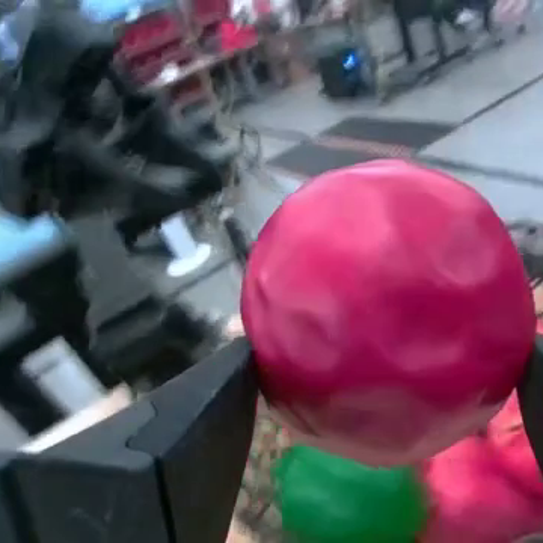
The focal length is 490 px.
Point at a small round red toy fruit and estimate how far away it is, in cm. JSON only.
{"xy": [388, 309], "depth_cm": 8.6}
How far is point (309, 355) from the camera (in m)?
0.089
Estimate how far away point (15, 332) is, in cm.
74.6
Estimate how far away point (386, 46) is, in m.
4.678
